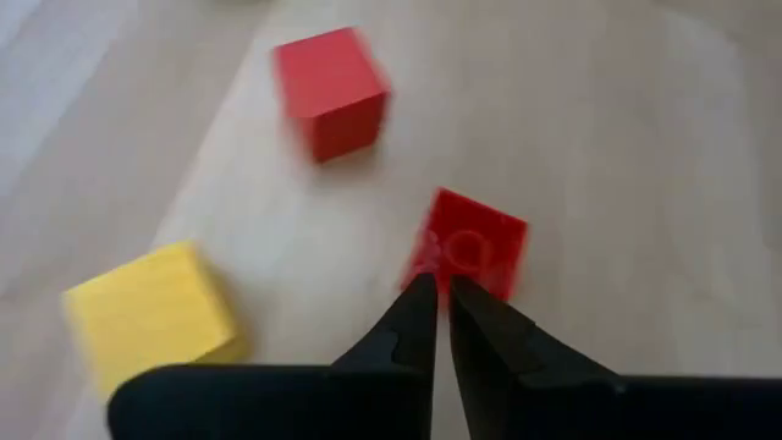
Figure out whether the red block near (471, 237) lies left or right of the hand.
right

How far are the fingers' ends from the plain red cube near (332, 83), in inches? Round it.
3

Find the depth of the red block near (471, 237). I need it in inches. Round it.
5

